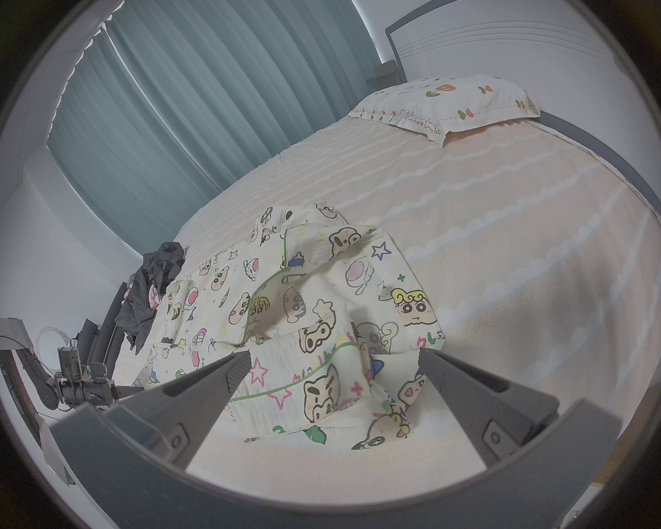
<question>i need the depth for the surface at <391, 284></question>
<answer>0.176 m</answer>
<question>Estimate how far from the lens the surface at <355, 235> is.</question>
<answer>0.205 m</answer>
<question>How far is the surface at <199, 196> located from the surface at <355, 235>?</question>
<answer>1.832 m</answer>
